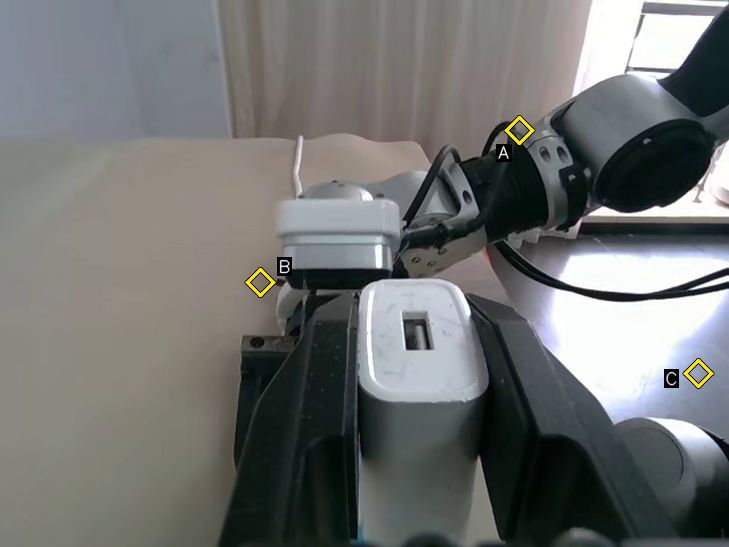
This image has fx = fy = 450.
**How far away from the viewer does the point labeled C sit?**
roughly 129.8 cm

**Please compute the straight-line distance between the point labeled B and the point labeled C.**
roughly 145.8 cm

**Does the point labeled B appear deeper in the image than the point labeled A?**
yes

